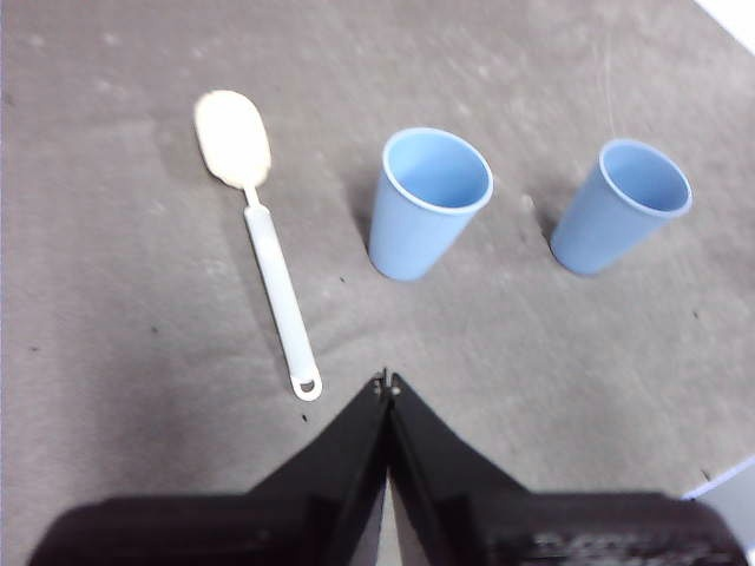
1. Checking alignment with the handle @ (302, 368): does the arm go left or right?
left
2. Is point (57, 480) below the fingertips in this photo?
yes
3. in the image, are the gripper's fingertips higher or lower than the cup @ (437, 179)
lower
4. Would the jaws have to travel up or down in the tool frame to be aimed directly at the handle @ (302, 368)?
down
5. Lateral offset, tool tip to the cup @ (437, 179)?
right 1.6 inches
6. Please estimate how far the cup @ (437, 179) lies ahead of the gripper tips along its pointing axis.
roughly 12.9 inches
